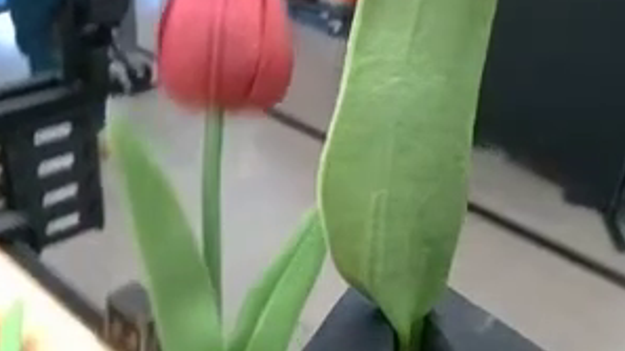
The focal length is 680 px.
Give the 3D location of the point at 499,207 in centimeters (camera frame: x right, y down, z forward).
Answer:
(66.0, 11.2, 237.8)

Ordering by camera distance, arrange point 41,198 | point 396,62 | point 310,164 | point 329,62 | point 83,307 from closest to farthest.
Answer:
point 396,62 → point 83,307 → point 41,198 → point 310,164 → point 329,62

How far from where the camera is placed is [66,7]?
0.830m

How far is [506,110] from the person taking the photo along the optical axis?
2.645 m

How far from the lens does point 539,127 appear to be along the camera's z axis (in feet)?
8.380

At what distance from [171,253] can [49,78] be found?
0.788 m

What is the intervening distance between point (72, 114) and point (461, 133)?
2.736 ft

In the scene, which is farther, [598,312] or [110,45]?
[598,312]

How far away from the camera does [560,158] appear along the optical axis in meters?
2.526

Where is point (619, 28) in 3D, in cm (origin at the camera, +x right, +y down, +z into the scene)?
(101.4, -48.5, 222.7)

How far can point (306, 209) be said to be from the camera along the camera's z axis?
91.06 inches

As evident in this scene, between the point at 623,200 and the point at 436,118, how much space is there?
2551mm

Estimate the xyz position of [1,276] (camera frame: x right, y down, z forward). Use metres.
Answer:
(-0.255, 0.083, 0.563)

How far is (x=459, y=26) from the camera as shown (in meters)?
0.092

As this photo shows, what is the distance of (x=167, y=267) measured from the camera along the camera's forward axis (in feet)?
0.544

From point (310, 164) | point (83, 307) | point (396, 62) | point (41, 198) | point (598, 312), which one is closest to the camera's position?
point (396, 62)

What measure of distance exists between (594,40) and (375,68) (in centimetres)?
244.9

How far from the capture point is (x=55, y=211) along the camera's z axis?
88.7 centimetres

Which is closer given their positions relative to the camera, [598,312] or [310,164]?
[598,312]

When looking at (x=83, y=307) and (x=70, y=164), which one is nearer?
(x=83, y=307)

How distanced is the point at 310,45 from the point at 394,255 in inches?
150.39

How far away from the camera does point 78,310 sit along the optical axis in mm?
535
